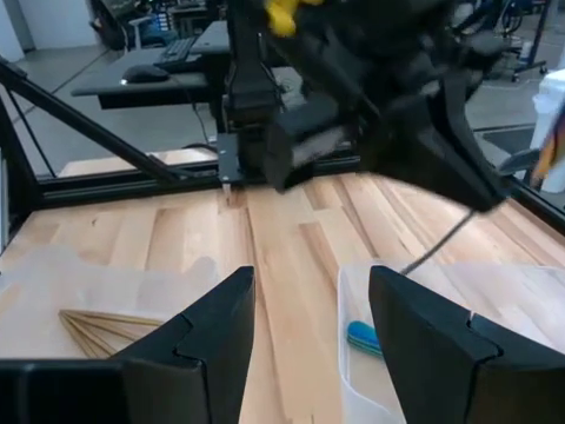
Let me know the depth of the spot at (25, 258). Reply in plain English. From the viewpoint of this photo, the spot at (25, 258) is 508 millimetres away.
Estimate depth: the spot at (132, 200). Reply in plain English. The camera sees the spot at (132, 200) at a depth of 629 millimetres.
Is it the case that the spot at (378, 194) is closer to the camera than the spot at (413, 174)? Nope
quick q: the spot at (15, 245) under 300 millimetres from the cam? Nope
